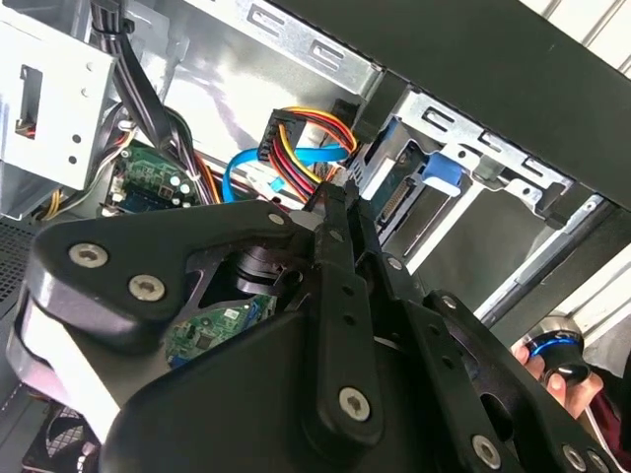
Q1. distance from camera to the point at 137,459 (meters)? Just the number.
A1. 0.049

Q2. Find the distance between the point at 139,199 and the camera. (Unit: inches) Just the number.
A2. 12.5

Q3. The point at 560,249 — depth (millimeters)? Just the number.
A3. 173

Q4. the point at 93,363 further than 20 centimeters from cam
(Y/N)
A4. N

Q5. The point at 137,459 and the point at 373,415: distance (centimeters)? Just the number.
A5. 3.5

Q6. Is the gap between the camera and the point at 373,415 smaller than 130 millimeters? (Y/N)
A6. Y

